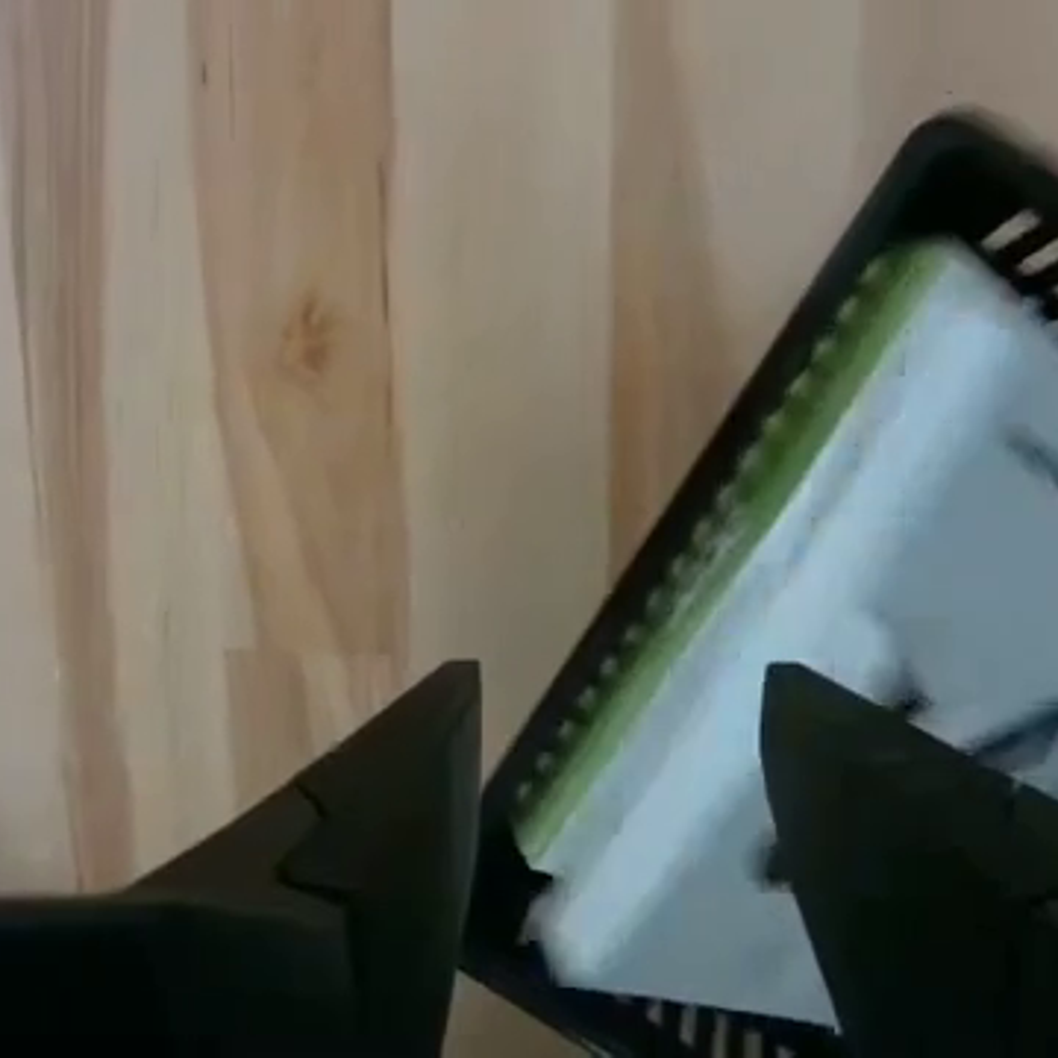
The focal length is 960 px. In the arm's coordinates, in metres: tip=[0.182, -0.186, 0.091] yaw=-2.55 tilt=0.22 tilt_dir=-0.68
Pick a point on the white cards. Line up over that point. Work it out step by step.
White cards: pixel (974, 589)
Where the gripper would land: (617, 584)
Gap right in the image: about 0.068 m
Gap up in the image: about 0.000 m
Image right, in the arm's axes = (cos(yaw), sin(yaw)) = (cos(-2.55), sin(-2.55)) = (-0.830, -0.558)
Image up, in the arm's axes = (-sin(yaw), cos(yaw)) = (0.558, -0.830)
Move = gap right * image right + gap up * image up = 0.068 * (-0.830, -0.558) + 0.000 * (0.558, -0.830) = (-0.056, -0.038) m
Goal = tip + move = (0.182, -0.186) + (-0.056, -0.038) = (0.126, -0.224) m
Distance to move = sqrt((-0.056)^2 + (-0.038)^2) = 0.068 m
Already lined up (within 0.02 m)? 0.068 >= 0.02, so no
